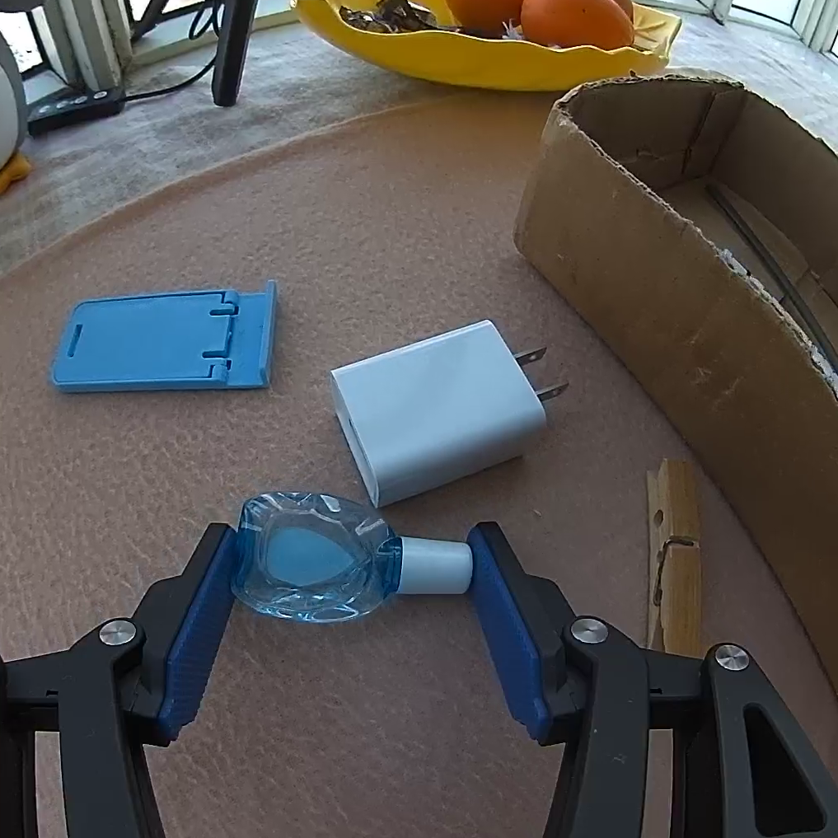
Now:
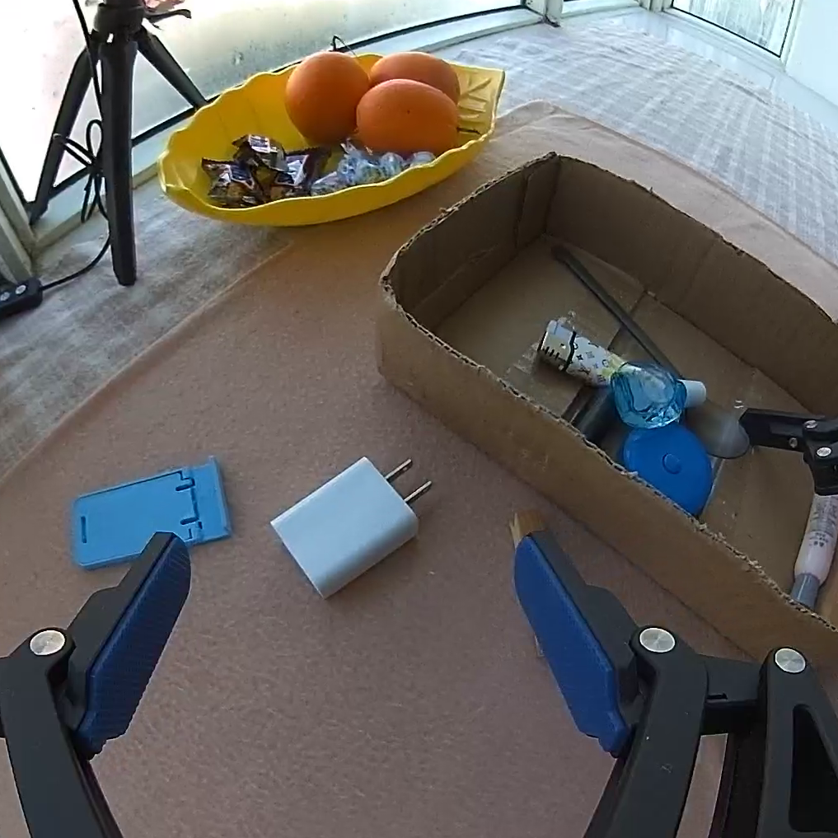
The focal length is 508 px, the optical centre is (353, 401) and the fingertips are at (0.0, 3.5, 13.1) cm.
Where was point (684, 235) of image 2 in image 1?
out of view
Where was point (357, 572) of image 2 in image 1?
[437, 479]
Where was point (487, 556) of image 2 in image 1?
[613, 510]
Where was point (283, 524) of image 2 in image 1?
[350, 379]
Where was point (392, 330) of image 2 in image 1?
[560, 168]
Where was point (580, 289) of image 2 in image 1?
[743, 244]
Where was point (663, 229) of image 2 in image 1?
out of view
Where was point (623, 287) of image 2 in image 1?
[788, 256]
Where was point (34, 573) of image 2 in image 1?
out of view
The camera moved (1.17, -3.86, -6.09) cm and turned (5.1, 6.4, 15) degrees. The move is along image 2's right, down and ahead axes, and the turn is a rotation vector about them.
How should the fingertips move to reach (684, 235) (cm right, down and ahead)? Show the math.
Match in image 1: out of view, so can't triangulate
Estimated depth ≈ 22.6 cm
Right of the camera ≈ 18.3 cm
Down from the camera ≈ -9.2 cm
Offset = (right, down, depth) - fingertips = (18.3, -9.2, 22.6) - (0.0, 3.5, 13.1) = (18.3, -12.7, 9.5) cm
Between the fingers? no
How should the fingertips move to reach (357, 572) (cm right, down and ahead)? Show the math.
Match in image 1: (437, 479)
Lens distortion: too large to triangulate
Estimated depth ≈ 18.1 cm
Right of the camera ≈ 0.1 cm
Down from the camera ≈ 6.3 cm
Offset = (right, down, depth) - fingertips = (0.1, 6.3, 18.1) - (0.0, 3.5, 13.1) = (0.1, 2.8, 5.0) cm
Between the fingers? no
